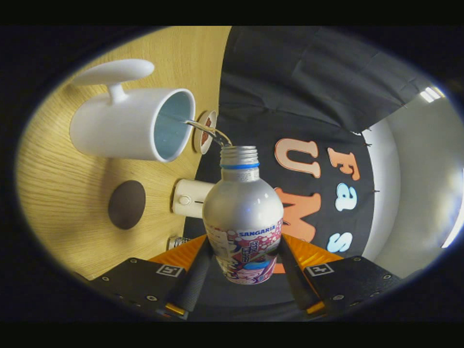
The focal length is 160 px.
Could you tell me the width of the bottle at pixel (242, 207)? (in inches) Round it. -> 2 inches
how far between the dark round coaster at pixel (128, 199) and the bottle at pixel (242, 207)
(in inches) Round it. -> 9 inches
please estimate depth for the dark round coaster at pixel (128, 199)
(in inches) Round it. -> 8 inches
